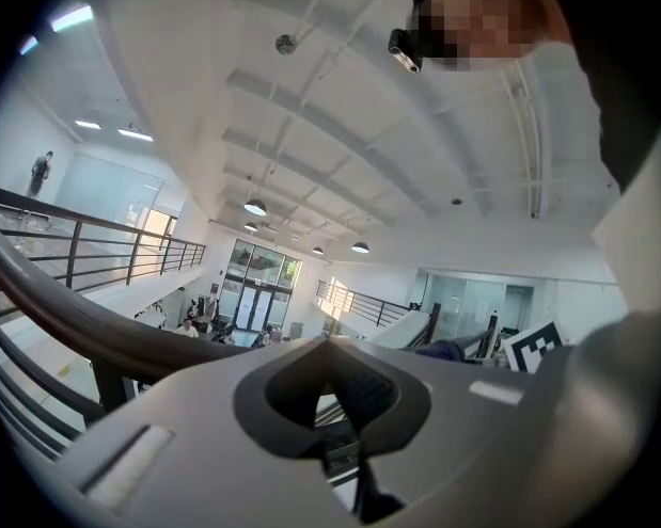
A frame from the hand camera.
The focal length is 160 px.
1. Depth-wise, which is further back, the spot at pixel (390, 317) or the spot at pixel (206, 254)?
the spot at pixel (206, 254)
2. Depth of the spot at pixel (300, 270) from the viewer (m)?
7.36 m
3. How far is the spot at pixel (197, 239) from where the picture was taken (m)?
4.80 m
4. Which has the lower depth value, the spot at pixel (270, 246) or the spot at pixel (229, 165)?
the spot at pixel (229, 165)
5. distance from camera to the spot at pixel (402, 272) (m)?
4.77 m
